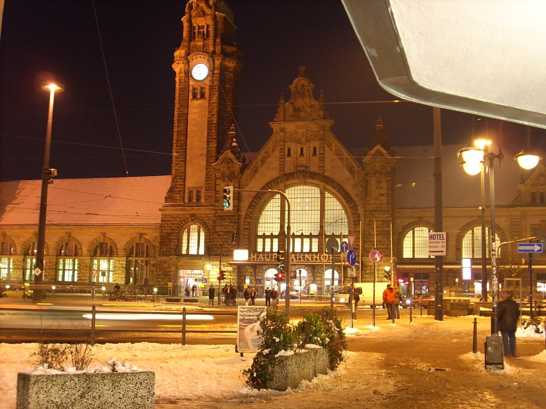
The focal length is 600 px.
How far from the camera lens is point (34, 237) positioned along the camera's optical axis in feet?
230

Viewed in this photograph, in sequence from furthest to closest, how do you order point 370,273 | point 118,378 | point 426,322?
point 370,273 → point 426,322 → point 118,378

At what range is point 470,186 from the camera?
59562 millimetres

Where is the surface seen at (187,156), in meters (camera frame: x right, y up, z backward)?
(-8.61, 4.89, -61.22)

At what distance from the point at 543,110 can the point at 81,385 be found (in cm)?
621

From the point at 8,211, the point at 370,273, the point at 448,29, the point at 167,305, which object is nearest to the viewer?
the point at 448,29

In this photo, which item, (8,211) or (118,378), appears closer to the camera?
(118,378)

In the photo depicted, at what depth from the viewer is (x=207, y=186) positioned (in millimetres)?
60469

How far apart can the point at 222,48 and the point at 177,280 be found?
2377 cm

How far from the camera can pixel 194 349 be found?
51.1ft

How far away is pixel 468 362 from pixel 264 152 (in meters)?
45.7

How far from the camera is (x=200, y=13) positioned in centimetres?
6191

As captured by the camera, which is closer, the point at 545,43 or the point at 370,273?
the point at 545,43

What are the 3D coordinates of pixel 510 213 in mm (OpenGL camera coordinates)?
(22145, -870, -56375)

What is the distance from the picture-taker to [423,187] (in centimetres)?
6056

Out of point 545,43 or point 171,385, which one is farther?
point 171,385

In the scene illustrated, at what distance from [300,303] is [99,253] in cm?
2966

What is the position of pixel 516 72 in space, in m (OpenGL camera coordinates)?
(1.16, 0.63, -2.87)

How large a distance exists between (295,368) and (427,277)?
48.7 metres

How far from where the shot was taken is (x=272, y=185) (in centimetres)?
5844

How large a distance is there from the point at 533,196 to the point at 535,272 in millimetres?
7110

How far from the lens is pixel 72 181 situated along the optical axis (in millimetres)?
74688

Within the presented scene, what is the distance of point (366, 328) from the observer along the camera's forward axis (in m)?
23.4
